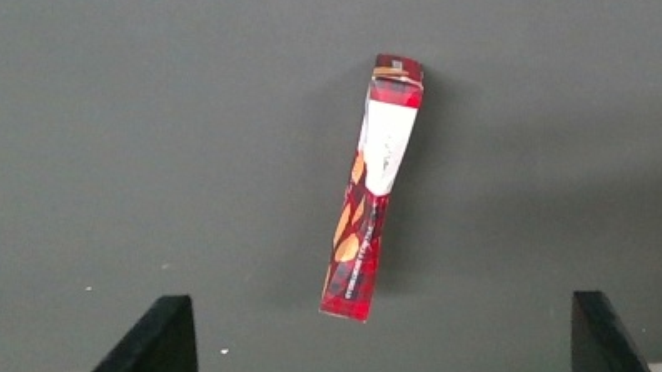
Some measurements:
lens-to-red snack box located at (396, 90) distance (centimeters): 49.8
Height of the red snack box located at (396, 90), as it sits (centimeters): 11.4
